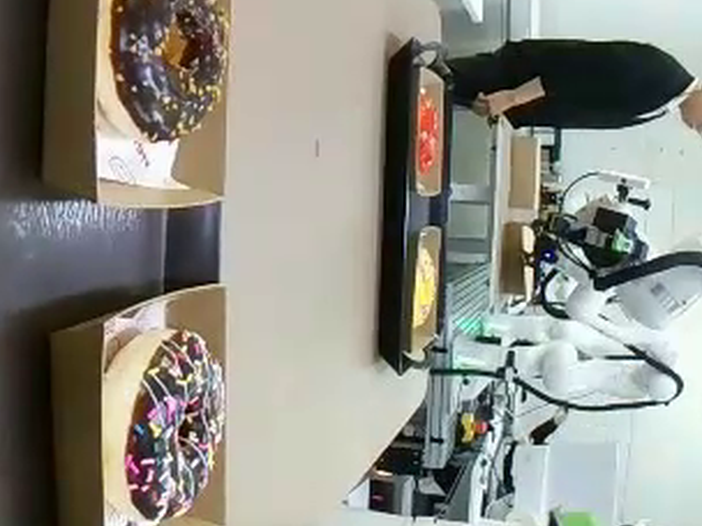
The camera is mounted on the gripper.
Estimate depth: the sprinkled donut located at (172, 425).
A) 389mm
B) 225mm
A
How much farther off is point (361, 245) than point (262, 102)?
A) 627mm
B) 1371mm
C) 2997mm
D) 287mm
D
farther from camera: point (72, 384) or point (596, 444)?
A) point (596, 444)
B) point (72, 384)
A
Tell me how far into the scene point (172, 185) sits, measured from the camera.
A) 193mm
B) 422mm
B
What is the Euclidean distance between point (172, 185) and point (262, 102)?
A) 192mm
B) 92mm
A
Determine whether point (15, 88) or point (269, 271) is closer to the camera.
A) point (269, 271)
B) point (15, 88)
B
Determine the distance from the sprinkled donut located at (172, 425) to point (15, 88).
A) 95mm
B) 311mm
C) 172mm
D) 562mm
C
